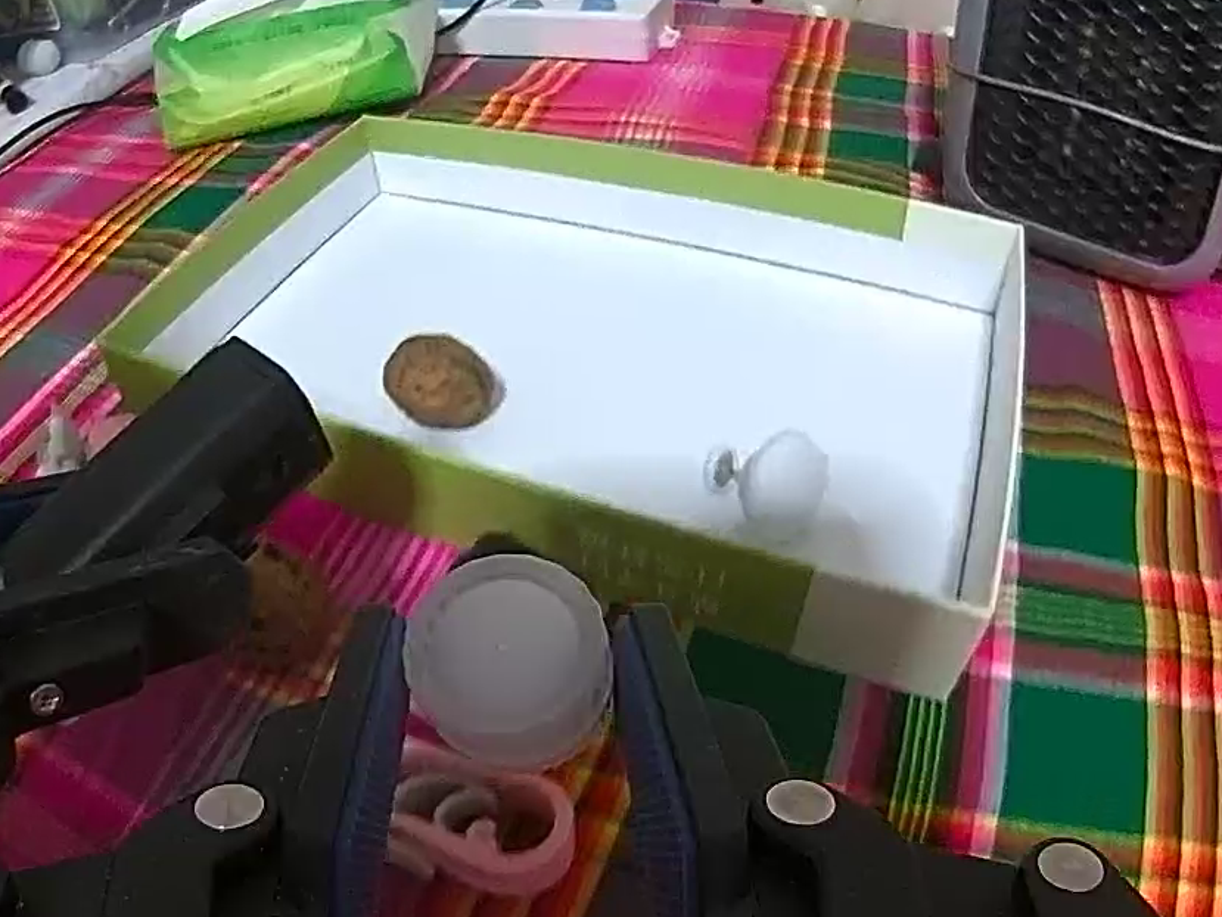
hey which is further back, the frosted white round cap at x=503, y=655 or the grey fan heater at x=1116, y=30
The grey fan heater.

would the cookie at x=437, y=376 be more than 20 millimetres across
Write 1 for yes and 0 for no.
1

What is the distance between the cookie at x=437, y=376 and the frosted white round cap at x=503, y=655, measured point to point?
130 millimetres.

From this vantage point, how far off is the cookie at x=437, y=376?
239 millimetres.

